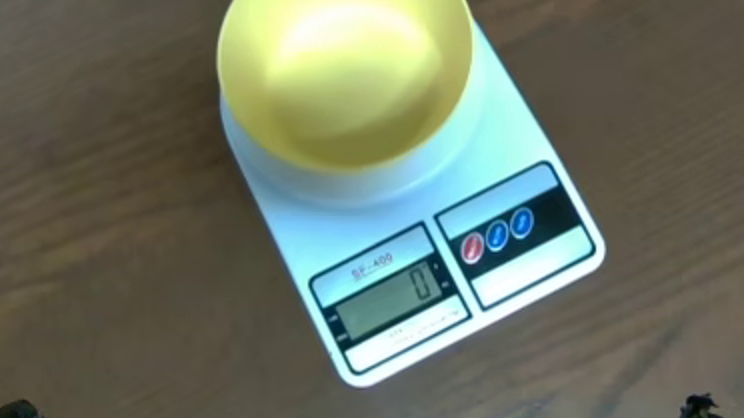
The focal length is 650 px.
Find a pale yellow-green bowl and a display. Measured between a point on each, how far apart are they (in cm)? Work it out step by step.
Pale yellow-green bowl: at (347, 33), depth ≈ 33.5 cm
Display: at (409, 291), depth ≈ 33.2 cm
Gap across the image ≈ 13.6 cm
Depth gap = 33.5 - 33.2 = 0.3 cm
Total distance = √(gap across the image² + depth gap²) = √(13.6² + 0.3²) = 13.6 cm
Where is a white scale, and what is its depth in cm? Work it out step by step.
Position in the image: (427, 251)
Edges: (280, 252), (537, 124)
Size in pixels = √((537 - 280)² + (252 - 124)²) = 287 px
True size ≈ 15.1 cm
Distance = focal length · true size / size in pixels = 650 · 15.1 / 287 = 34.2 cm
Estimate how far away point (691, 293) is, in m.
0.339
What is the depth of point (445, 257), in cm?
33.4
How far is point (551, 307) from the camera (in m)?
0.343
